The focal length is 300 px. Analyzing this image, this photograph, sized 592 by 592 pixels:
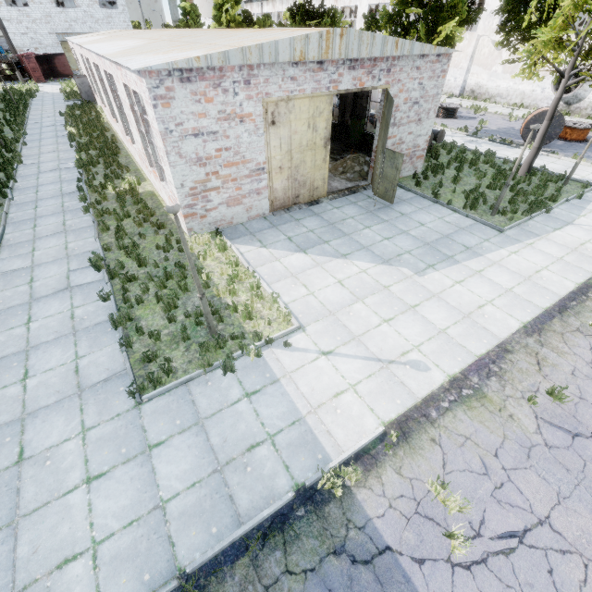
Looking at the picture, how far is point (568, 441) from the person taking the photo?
554cm

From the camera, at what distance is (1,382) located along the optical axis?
21.4 ft

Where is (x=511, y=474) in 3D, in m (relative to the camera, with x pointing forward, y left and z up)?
(5.14, -3.73, -3.09)

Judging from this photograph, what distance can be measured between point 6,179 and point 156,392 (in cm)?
1655

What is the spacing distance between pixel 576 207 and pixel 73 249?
794 inches

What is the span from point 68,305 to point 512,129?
29.7 meters

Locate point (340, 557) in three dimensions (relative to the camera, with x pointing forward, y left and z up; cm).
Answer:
(427, -65, -377)

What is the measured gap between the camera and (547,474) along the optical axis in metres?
5.13

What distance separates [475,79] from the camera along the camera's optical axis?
99.8 feet

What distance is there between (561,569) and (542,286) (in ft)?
23.7

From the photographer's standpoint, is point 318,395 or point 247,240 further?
point 247,240

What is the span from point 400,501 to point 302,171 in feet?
36.5

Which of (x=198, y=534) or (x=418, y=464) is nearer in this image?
(x=198, y=534)

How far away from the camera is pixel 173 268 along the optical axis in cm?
911

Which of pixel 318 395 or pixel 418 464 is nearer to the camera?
pixel 418 464

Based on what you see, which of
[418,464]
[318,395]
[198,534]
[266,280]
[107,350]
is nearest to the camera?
[198,534]

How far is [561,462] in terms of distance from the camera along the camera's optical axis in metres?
5.28

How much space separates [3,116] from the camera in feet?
82.9

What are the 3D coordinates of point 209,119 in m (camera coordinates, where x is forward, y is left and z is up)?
(9.16, 2.68, 5.46)

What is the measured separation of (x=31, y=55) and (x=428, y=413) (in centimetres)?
6506

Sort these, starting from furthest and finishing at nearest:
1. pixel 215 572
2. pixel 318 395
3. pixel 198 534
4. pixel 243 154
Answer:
1. pixel 243 154
2. pixel 318 395
3. pixel 198 534
4. pixel 215 572

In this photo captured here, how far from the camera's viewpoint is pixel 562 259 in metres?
9.88

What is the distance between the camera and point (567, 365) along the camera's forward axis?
6781 mm
